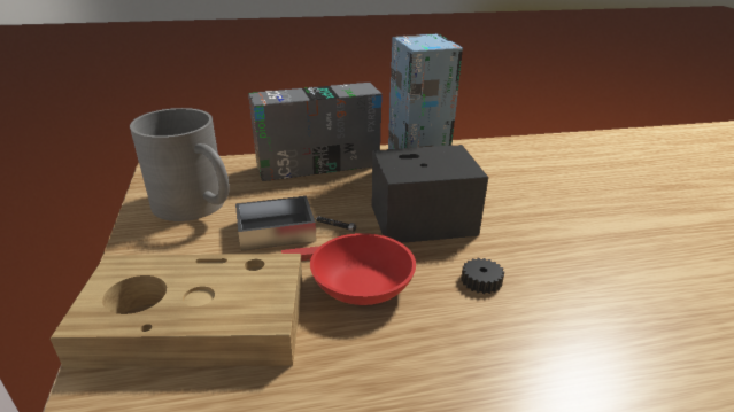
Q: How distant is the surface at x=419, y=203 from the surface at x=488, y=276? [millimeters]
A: 93 mm
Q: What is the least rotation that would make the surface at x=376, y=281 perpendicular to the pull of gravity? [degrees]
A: 0 deg
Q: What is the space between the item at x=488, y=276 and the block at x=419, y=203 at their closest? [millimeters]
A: 51 mm
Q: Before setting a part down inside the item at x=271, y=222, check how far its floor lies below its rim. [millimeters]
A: 18 mm
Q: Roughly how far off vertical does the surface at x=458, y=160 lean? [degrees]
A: 90 deg
